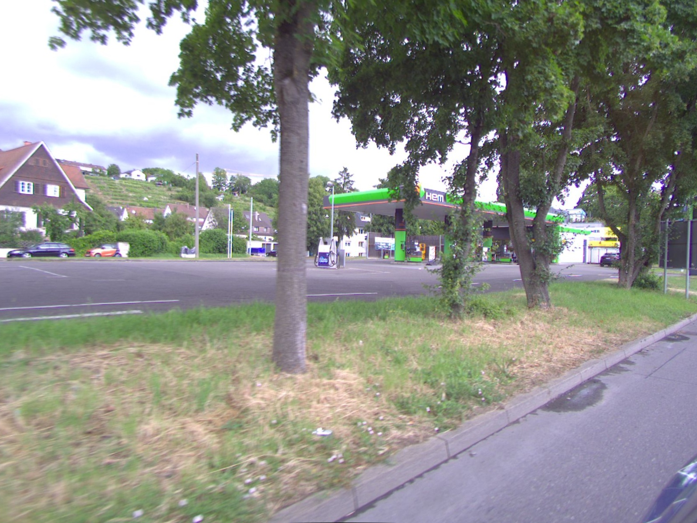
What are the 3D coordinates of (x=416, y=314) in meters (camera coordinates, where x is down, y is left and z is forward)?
(0.85, -1.15, 7.34)

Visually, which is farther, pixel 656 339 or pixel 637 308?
pixel 637 308

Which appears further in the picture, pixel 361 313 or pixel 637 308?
pixel 637 308

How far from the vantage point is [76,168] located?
4986 cm

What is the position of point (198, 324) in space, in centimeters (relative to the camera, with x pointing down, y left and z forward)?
(76, 189, 545)

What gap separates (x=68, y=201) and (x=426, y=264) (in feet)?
157

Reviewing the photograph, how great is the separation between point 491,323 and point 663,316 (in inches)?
197

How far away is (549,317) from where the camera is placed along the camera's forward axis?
8.57 metres

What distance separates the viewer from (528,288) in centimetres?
964

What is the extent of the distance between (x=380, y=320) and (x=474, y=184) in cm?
292

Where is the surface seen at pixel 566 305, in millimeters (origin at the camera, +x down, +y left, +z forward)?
(940, -4832, 9638)

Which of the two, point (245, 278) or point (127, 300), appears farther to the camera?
point (245, 278)

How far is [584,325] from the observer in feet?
27.8

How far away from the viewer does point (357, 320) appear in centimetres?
654

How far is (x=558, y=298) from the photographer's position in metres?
10.7

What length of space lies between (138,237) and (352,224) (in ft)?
135

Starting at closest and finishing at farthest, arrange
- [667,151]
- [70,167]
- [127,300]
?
[127,300] → [667,151] → [70,167]

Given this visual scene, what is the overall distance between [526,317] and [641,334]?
6.62ft

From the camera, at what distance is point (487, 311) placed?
8237mm

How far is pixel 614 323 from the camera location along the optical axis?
27.6ft

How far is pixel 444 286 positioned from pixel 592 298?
5.58 meters

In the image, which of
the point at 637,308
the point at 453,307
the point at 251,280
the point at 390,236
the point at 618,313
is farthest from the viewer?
the point at 390,236

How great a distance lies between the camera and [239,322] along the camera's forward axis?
5.66m
